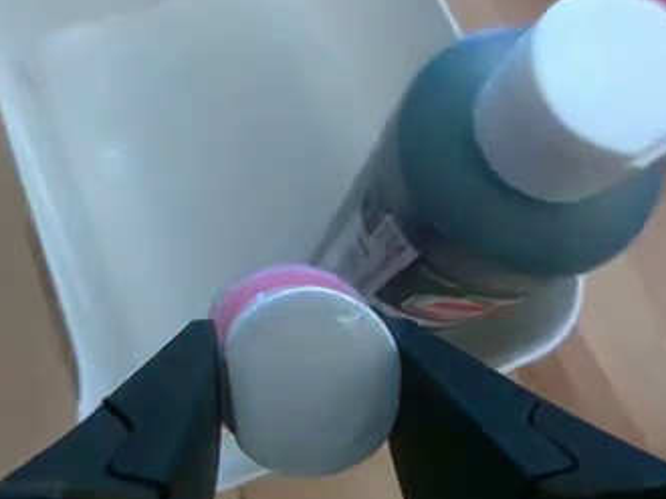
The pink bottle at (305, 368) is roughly 25 mm across.
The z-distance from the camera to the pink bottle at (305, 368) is 93 mm.
